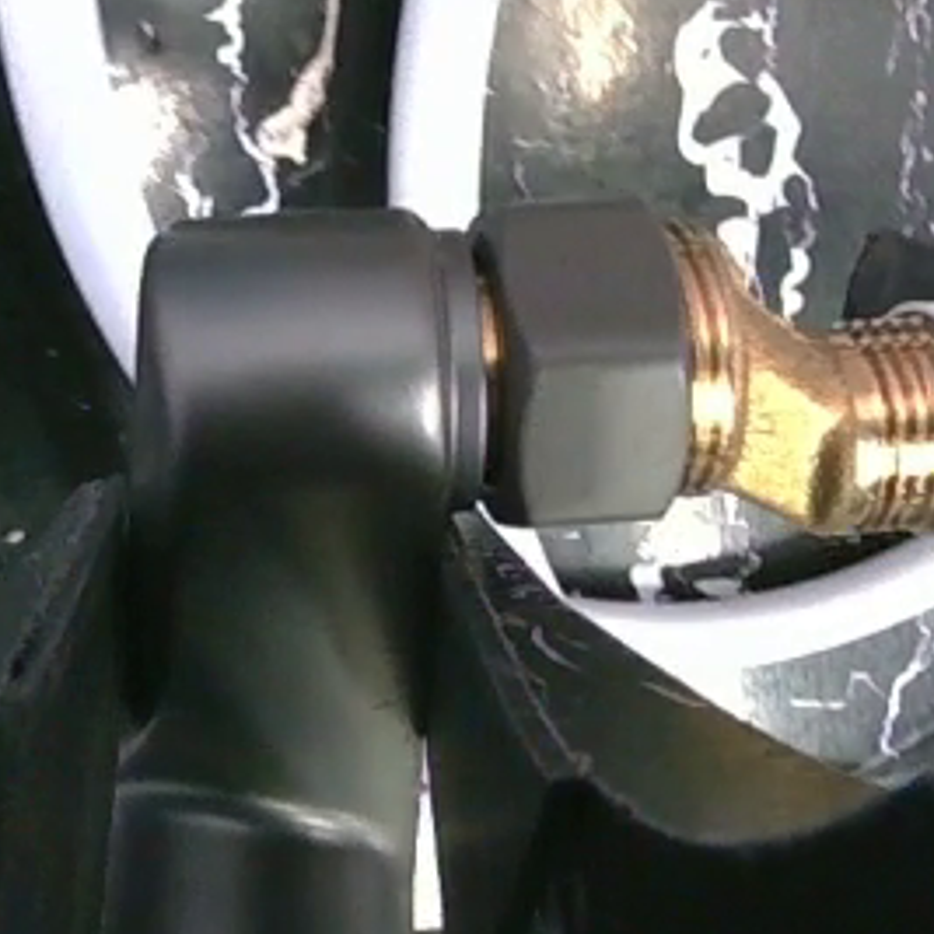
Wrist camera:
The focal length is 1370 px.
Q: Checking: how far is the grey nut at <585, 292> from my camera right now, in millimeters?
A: 106
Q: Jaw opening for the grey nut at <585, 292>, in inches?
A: 0.6
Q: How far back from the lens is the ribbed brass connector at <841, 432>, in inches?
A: 4.5
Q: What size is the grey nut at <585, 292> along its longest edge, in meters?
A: 0.025
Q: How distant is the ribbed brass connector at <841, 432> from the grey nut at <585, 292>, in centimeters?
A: 2.7
